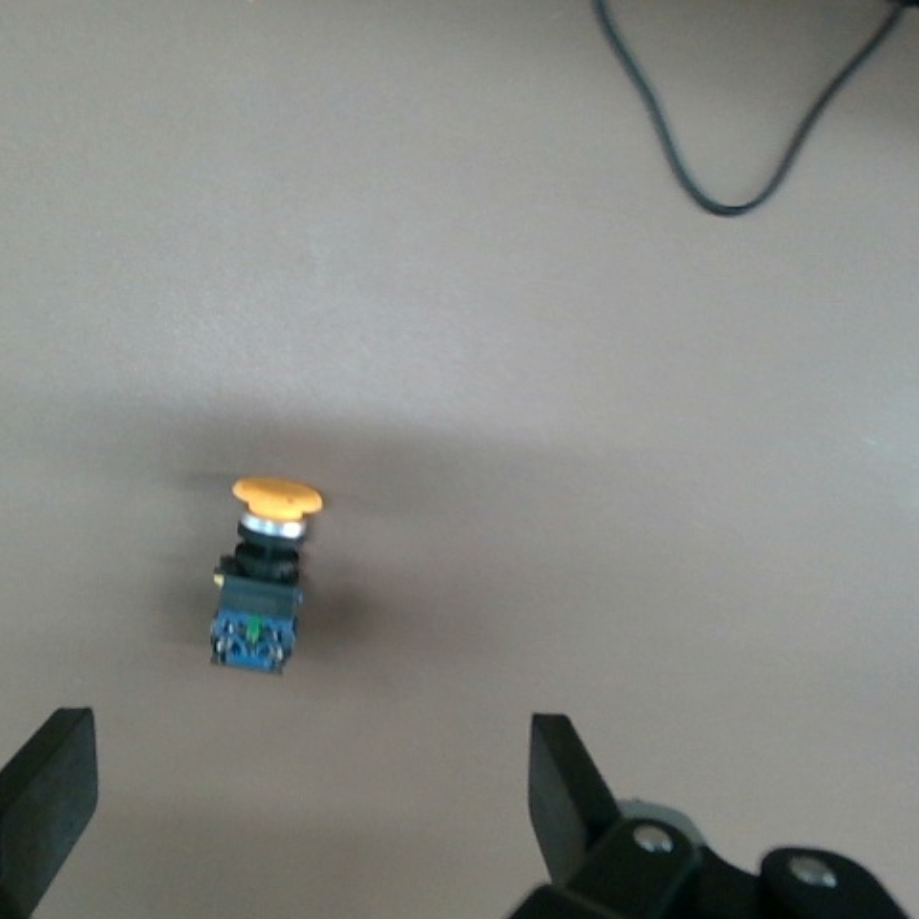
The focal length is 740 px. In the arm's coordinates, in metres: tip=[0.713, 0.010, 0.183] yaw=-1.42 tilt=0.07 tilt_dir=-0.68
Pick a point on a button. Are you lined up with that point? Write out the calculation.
Button: at (267, 575)
Where the gripper would land: (320, 565)
Gap right in the picture: about -0.023 m
Gap up in the picture: about 0.001 m
Picture right, in the arm's axes = (cos(yaw), sin(yaw)) = (cos(-1.42), sin(-1.42)) = (0.150, -0.989)
Picture up, in the arm's axes = (-sin(yaw), cos(yaw)) = (0.989, 0.150)
Move = gap right * picture right + gap up * picture up = -0.023 * (0.150, -0.989) + 0.001 * (0.989, 0.150) = (-0.002, 0.023) m
Target = tip + move = (0.713, 0.010) + (-0.002, 0.023) = (0.711, 0.033) m
Distance to move = sqrt((-0.002)^2 + 0.023^2) = 0.023 m
Lined up (within 0.02 m)? 0.023 >= 0.02, so no
